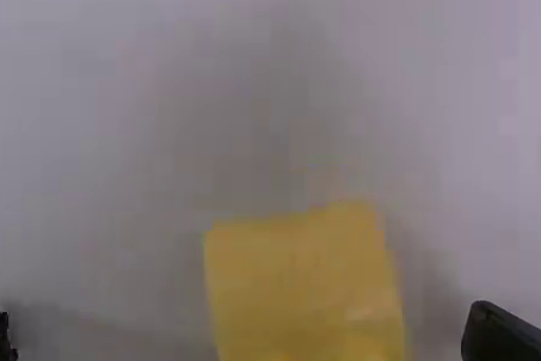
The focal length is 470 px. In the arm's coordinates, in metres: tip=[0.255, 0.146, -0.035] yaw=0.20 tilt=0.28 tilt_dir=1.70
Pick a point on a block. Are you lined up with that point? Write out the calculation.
Block: pixel (311, 310)
Where the gripper would land: (236, 331)
Gap right in the picture ~ 0.012 m
Gap up in the picture ~ 0.014 m
Picture right, in the arm's axes = (cos(yaw), sin(yaw)) = (cos(0.20), sin(0.20)) = (0.980, 0.199)
Picture up, in the arm's axes = (-sin(yaw), cos(yaw)) = (-0.199, 0.980)
Move = gap right * picture right + gap up * picture up = 0.012 * (0.980, 0.199) + 0.014 * (-0.199, 0.980) = (0.009, 0.016) m
Target = tip + move = (0.255, 0.146) + (0.009, 0.016) = (0.264, 0.162) m
Length of the move = sqrt(0.009**2 + 0.016**2) = 0.018 m
Lined up (within 0.02 m)? 0.018 < 0.02, so yes
